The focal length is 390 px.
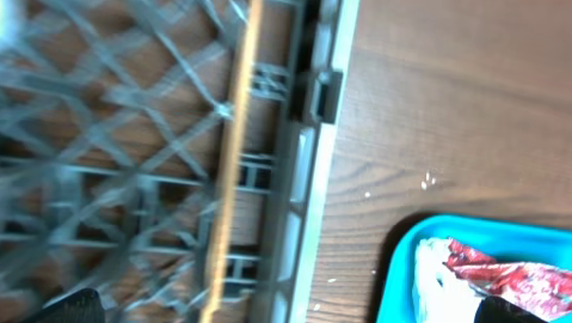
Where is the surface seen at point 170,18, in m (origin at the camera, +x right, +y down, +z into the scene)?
(-0.081, -0.099, 0.273)

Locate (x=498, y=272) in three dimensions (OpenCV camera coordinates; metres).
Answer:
(0.189, 0.098, 0.337)

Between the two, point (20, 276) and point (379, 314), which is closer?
point (20, 276)

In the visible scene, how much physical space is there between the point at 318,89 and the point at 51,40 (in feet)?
0.607

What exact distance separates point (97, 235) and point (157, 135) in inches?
3.24

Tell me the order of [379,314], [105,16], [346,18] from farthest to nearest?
1. [379,314]
2. [105,16]
3. [346,18]

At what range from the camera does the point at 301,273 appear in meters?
0.216

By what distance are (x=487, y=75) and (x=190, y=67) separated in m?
0.255

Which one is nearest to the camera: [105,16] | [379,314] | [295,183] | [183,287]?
[295,183]

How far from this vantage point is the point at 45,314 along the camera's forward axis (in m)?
0.076

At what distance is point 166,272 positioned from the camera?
0.967 ft

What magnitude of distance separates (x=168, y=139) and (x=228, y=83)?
0.198ft

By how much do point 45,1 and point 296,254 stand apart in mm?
210

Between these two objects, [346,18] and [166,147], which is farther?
[166,147]

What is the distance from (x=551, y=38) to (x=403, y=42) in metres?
0.148

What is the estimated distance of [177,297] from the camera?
0.300 metres

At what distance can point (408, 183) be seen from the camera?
336 mm

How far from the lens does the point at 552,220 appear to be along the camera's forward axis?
370 mm

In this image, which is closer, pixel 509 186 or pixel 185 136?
pixel 185 136

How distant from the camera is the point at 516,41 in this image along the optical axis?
1.128 ft

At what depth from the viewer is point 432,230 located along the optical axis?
336 millimetres

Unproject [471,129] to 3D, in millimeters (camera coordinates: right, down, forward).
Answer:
(165, -28, 344)

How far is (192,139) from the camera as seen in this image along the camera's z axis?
28.7 cm
